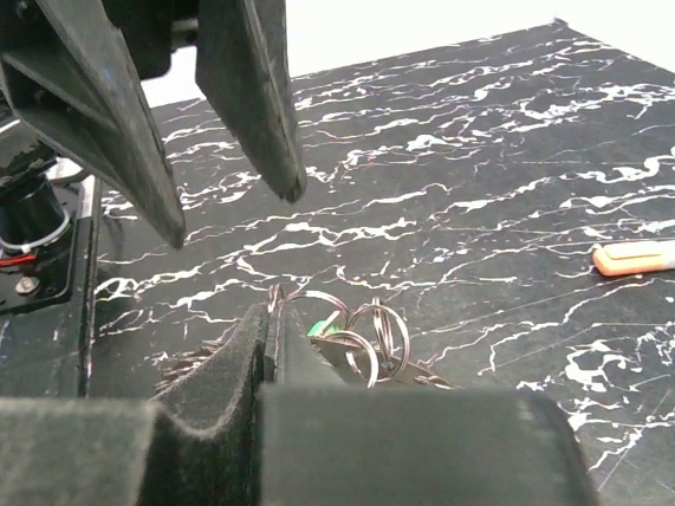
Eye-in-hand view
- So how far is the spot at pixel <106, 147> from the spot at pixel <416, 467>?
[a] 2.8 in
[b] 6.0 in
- [b]
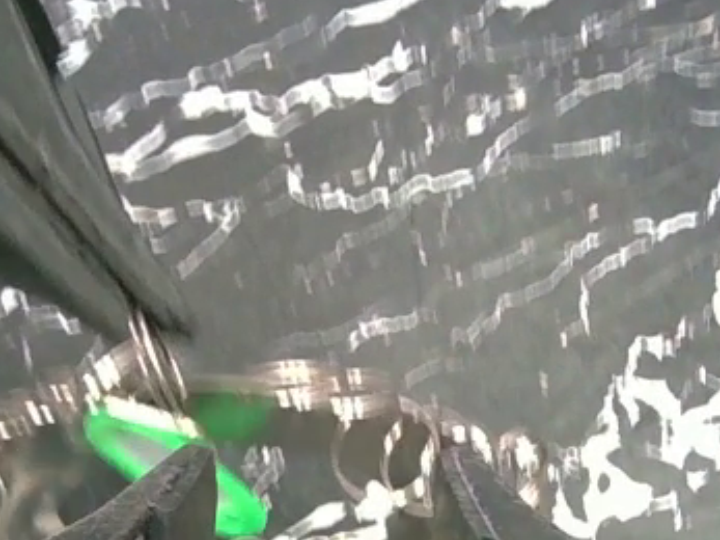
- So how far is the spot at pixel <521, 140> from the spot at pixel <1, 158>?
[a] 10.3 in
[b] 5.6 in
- [a]
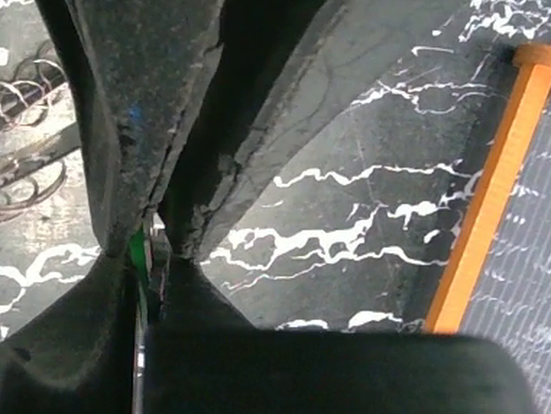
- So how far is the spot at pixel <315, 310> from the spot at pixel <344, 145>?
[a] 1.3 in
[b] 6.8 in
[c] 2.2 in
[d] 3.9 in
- [d]
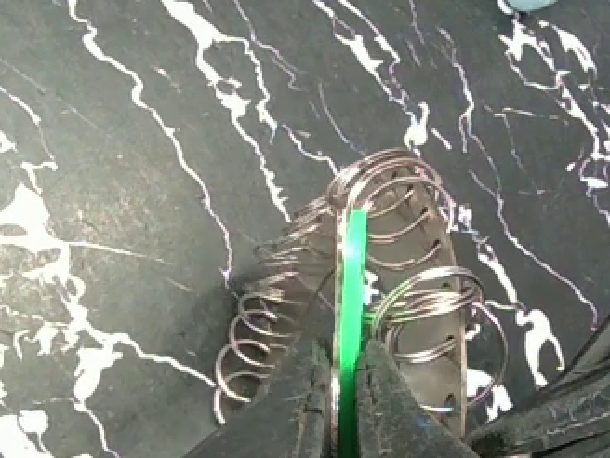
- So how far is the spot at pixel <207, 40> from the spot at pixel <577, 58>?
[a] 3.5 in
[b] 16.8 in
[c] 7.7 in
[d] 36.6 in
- [c]
